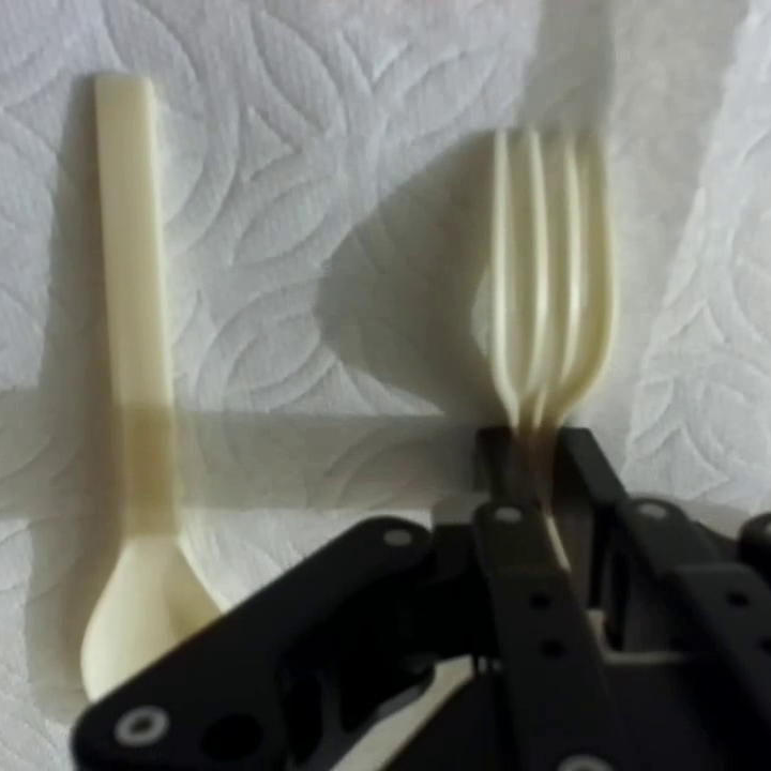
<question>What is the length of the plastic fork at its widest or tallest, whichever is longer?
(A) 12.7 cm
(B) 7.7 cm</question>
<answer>B</answer>
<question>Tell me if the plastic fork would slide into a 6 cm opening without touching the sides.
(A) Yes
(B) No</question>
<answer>A</answer>
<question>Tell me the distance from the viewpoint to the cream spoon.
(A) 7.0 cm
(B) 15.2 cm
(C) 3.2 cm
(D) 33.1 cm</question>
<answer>B</answer>
